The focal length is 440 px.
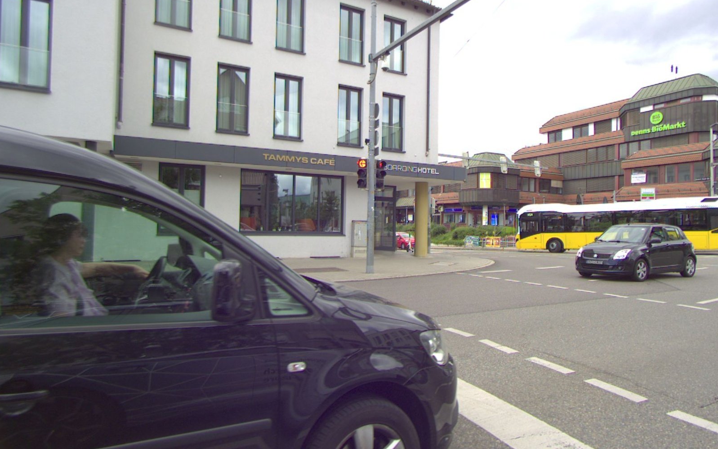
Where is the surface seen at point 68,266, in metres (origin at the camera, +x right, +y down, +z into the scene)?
(-1.66, 0.23, 2.53)

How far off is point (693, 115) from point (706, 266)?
38.1m

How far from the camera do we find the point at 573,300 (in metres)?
7.93

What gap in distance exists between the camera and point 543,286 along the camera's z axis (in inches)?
377

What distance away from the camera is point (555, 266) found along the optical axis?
14.3 meters

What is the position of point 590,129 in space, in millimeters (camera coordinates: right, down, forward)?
(29182, -11542, 55455)

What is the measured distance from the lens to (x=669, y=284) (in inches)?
400

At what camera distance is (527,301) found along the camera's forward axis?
7.93 metres

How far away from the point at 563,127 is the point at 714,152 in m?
23.1

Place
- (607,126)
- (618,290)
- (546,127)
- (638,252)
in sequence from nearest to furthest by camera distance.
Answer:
1. (618,290)
2. (638,252)
3. (607,126)
4. (546,127)

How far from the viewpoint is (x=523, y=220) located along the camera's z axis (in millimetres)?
33229

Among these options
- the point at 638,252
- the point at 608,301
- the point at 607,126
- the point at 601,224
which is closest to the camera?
the point at 608,301

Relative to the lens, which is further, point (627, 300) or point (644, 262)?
point (644, 262)

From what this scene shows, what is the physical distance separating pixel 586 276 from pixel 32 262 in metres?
12.0

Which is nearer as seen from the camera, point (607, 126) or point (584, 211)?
point (584, 211)

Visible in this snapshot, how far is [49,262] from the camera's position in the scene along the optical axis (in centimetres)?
217

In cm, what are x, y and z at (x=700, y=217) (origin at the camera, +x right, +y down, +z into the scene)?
(2142, -41, 2775)

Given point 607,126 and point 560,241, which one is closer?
point 560,241

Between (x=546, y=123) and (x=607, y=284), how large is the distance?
185 ft

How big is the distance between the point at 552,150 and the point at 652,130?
12777mm

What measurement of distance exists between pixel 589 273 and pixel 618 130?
45.9 meters

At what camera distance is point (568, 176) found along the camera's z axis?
5604 cm

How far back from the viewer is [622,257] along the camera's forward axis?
11928 millimetres
